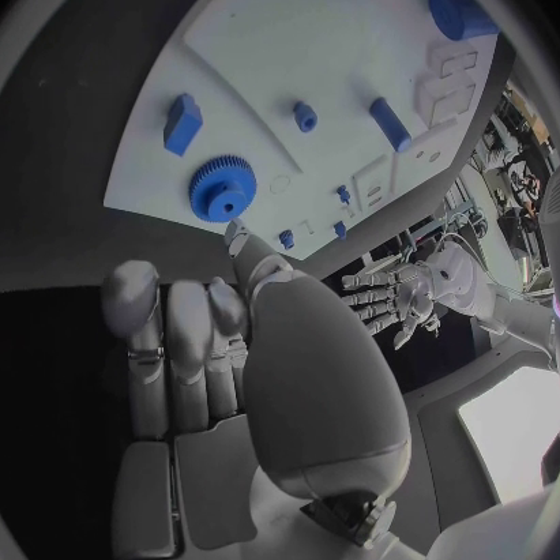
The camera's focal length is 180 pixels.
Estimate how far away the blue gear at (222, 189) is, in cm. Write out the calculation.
True size ≈ 4.5 cm
Edges: (222, 157), (222, 221)
Size in the image = 221 − 157 = 64 px
Depth = focal length × true size ÷ size in the image = 180 × 4.5 ÷ 64 = 12.7 cm
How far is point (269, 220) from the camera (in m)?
0.23
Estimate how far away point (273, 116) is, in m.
0.09
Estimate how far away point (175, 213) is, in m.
0.15
